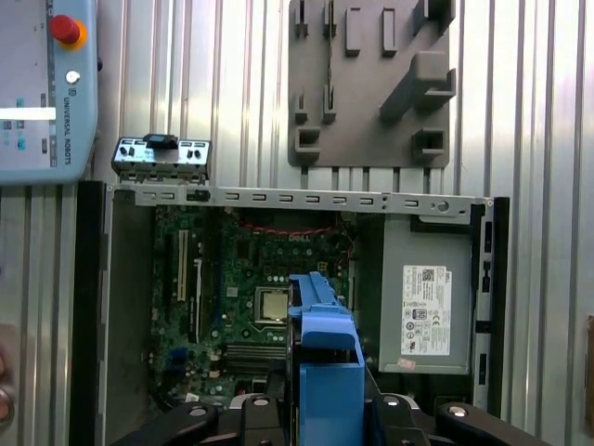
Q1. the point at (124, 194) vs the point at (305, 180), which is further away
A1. The point at (305, 180)

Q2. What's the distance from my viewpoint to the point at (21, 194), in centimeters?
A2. 46.8 centimeters

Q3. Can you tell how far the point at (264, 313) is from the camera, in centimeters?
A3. 45.2 centimeters

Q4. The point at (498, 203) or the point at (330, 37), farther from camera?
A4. The point at (330, 37)

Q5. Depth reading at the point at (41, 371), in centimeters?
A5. 47.1 centimeters

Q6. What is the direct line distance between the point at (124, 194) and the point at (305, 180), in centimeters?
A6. 22.3 centimeters

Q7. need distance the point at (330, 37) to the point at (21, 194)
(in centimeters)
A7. 44.4 centimeters

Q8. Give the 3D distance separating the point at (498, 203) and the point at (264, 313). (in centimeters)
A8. 28.4 centimeters

